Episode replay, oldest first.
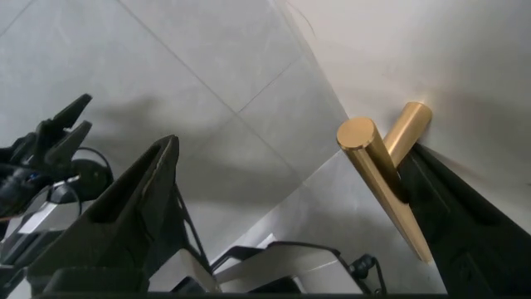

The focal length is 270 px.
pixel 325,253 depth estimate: 79.9 cm
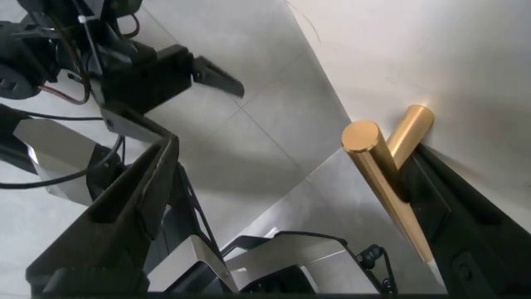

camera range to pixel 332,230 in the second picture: 86.0 cm
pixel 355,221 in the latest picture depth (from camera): 82.5 cm
